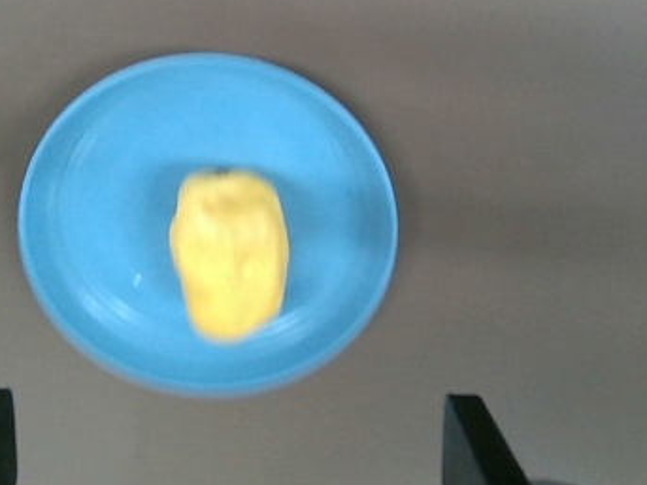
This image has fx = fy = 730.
### I'm trying to aim at the plate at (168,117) — tell me the sideways and up/down shift. Use inches. Round it.
2 inches left, then 2 inches up.

### How far ahead, along the approach direction, is the plate from the gripper fingers (inches)? Round it.
9 inches.

